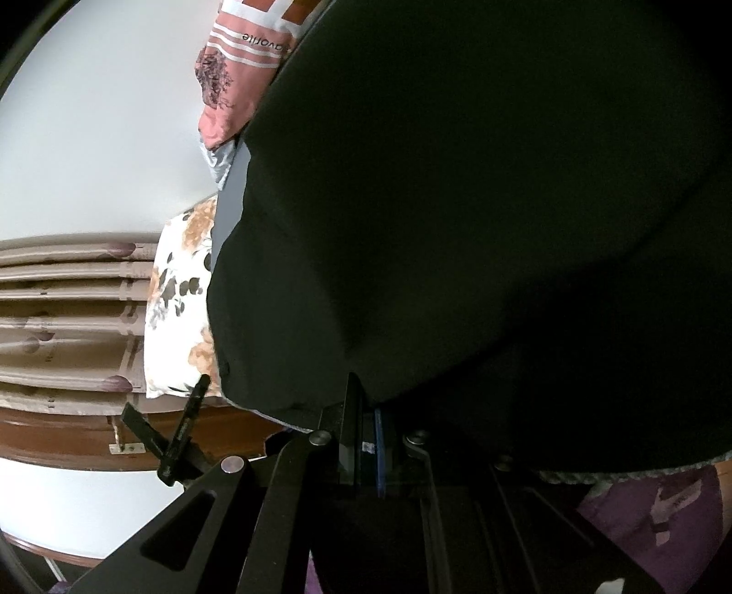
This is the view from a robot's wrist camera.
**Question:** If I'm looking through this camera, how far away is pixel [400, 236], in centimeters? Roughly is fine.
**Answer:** 12

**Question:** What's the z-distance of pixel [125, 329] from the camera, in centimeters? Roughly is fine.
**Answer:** 82

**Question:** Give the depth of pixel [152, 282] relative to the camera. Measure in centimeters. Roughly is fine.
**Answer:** 77

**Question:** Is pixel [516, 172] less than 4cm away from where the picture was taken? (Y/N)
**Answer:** N.

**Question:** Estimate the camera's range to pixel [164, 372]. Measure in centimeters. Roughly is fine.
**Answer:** 67

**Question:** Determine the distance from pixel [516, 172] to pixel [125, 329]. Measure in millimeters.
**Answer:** 1253

